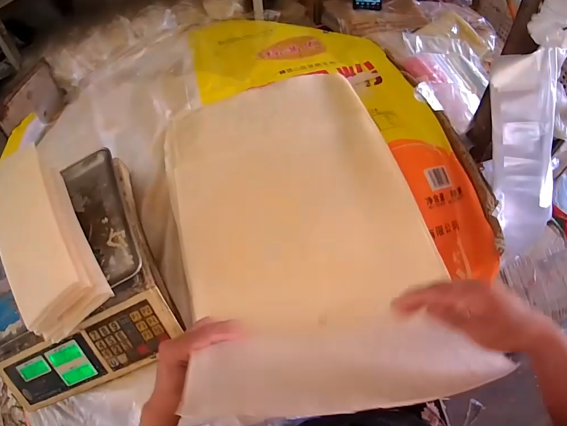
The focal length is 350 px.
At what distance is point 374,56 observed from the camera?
690mm

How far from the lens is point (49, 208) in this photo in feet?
1.201

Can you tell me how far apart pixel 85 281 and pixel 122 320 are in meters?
0.100

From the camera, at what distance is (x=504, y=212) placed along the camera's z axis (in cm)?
41.9

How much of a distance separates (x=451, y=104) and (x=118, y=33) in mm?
816

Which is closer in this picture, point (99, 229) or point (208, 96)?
point (99, 229)

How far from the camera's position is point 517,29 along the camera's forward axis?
342mm

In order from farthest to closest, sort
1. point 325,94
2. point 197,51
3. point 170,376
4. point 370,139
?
point 197,51 > point 325,94 > point 370,139 > point 170,376

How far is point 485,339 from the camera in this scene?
24.9 centimetres

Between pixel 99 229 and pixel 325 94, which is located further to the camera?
pixel 325 94

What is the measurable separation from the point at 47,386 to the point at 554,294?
50.26 inches

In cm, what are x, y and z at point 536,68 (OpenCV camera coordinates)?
(30.4, -18.2, 31.2)

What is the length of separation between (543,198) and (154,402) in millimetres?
532

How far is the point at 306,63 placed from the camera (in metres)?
0.694

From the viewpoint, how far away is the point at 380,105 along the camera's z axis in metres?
0.641

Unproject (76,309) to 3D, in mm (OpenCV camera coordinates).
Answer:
(-245, 110, 344)

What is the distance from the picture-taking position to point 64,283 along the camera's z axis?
1.075 feet

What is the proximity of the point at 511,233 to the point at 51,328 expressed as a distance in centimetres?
63.4

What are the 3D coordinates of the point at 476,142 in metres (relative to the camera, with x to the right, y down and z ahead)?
(0.339, -0.128, 0.538)

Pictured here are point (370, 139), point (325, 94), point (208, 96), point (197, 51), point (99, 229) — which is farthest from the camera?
point (197, 51)

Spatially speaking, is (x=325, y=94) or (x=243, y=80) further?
(x=243, y=80)

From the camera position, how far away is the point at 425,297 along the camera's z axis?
278 millimetres

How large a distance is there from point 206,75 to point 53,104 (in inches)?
18.39
